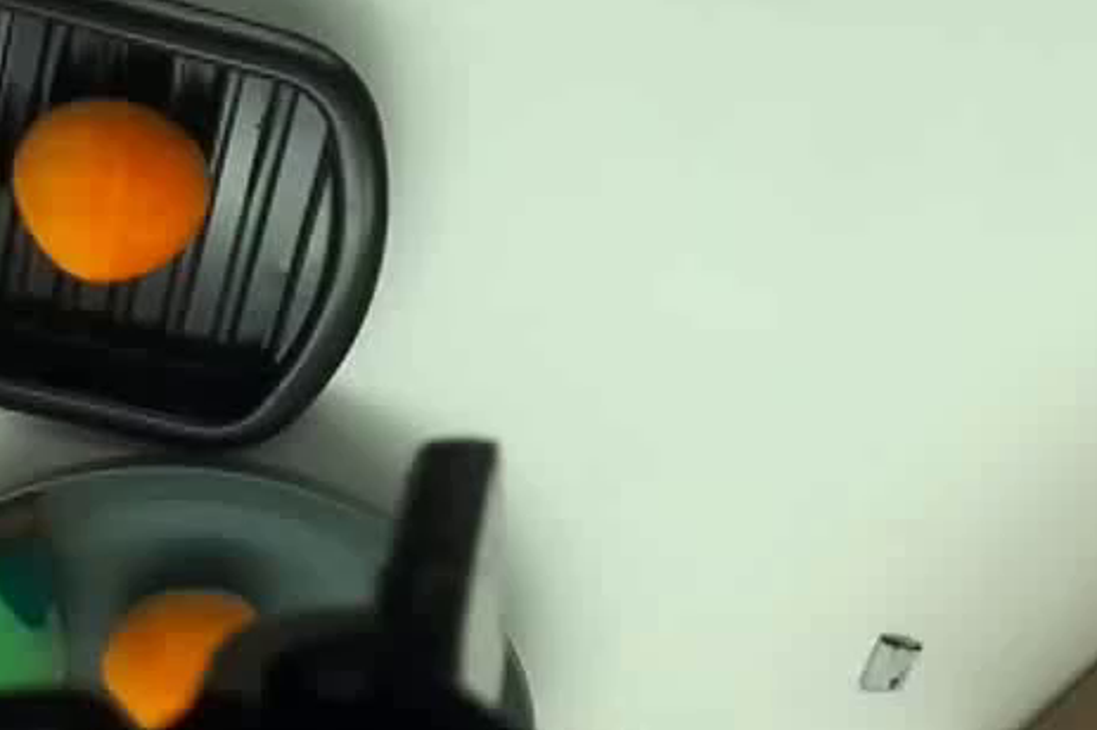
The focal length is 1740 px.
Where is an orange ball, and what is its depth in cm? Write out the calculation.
Location: (110, 174)
Edge pixels: (15, 190), (207, 190)
Apparent span = 207 − 15 = 192 px
True span ≈ 5.7 cm
Distance from the camera = focal length × true span / apparent span = 1740 × 5.7 / 192 = 51.7 cm
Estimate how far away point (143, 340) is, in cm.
58.6
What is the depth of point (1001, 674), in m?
0.705
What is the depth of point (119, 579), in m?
0.634
